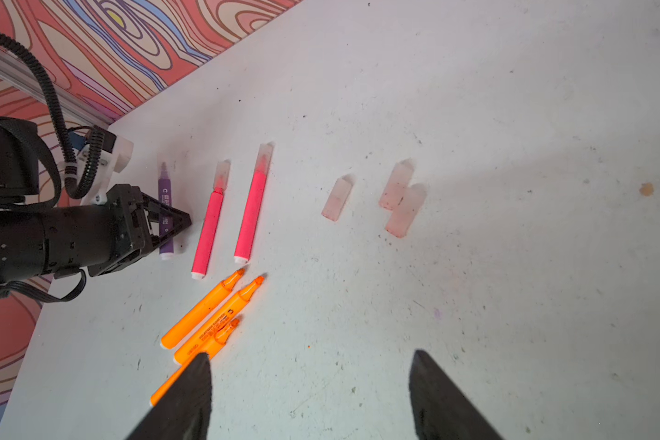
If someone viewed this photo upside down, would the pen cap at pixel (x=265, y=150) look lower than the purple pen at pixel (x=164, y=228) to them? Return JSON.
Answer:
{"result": "yes"}
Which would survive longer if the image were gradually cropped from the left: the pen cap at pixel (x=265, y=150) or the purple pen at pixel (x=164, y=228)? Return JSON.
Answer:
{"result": "the pen cap"}
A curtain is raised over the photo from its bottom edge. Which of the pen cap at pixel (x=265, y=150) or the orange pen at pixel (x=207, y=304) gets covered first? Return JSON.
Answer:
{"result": "the orange pen"}
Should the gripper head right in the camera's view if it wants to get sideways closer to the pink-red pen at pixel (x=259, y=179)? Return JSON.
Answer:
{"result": "no"}
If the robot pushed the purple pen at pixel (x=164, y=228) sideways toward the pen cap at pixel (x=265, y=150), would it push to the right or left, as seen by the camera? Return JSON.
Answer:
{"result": "right"}
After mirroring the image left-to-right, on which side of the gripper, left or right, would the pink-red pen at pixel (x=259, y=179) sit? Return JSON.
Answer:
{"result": "right"}
